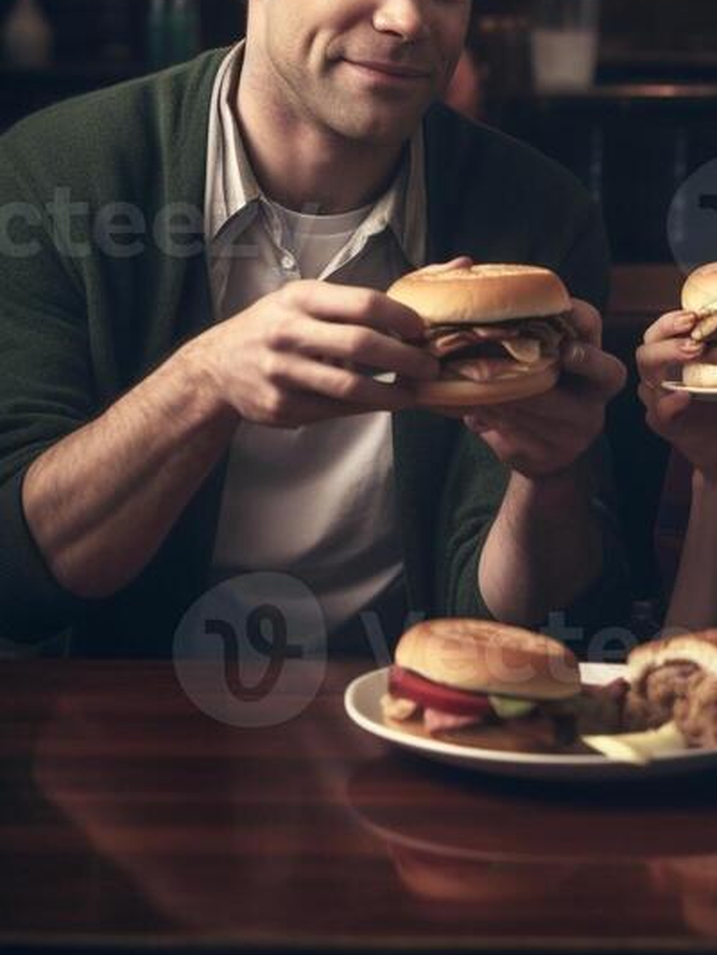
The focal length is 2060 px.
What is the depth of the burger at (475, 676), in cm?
127.0
